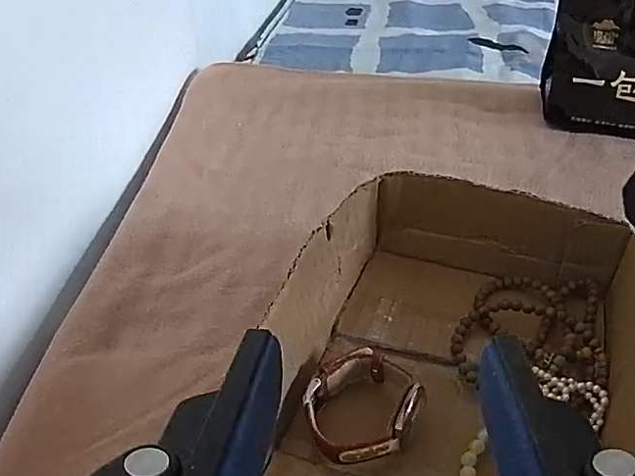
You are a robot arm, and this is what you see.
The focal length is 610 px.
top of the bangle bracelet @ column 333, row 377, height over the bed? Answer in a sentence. It reaches 2.1 cm.
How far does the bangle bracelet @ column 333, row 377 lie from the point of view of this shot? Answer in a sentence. The bangle bracelet @ column 333, row 377 sits about 29.2 cm away.
